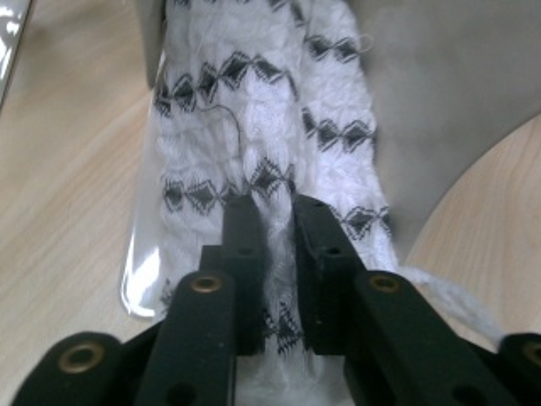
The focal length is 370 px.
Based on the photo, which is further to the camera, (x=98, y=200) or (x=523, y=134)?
(x=523, y=134)

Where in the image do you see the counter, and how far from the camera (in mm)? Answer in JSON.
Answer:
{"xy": [48, 254], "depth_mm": 112}

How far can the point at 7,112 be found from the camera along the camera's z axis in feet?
0.435

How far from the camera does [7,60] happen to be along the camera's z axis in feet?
0.470

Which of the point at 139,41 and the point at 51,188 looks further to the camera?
the point at 139,41

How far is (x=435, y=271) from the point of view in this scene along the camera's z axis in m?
0.137

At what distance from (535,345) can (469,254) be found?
0.300 ft

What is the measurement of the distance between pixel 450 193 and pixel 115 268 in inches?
5.19

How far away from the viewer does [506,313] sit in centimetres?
13.6

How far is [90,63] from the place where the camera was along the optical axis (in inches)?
5.96

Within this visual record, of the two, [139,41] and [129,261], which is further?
[139,41]

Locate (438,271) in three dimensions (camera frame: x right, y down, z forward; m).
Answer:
(0.060, 0.025, 0.138)

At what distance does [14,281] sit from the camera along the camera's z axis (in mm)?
107

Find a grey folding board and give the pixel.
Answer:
(469, 93)

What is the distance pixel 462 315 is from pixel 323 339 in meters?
0.071

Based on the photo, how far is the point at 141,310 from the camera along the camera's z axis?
0.363ft

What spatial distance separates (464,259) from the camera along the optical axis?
14.3cm

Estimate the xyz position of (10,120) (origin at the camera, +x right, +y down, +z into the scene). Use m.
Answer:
(-0.099, -0.031, 0.131)

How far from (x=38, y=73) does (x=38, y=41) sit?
2.0cm
